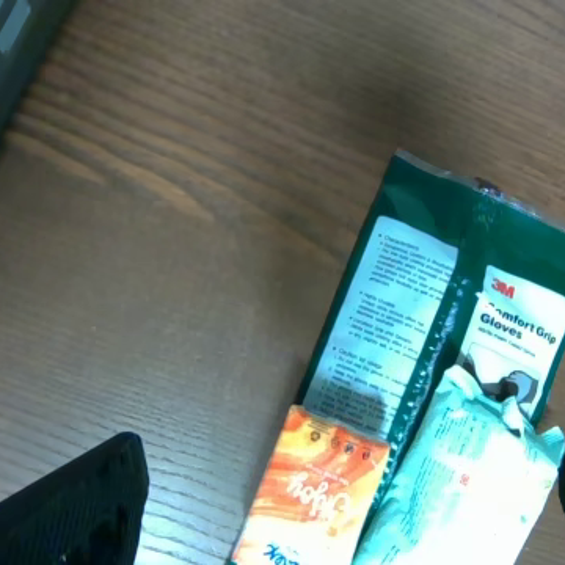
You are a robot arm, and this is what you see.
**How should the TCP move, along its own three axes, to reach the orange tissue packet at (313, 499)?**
left: 0.6 inches, then down: 4.7 inches, then forward: 3.7 inches

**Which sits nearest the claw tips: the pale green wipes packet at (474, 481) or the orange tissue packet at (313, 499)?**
the orange tissue packet

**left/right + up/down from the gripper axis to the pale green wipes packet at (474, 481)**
right: 2.4 inches, then down: 4.8 inches

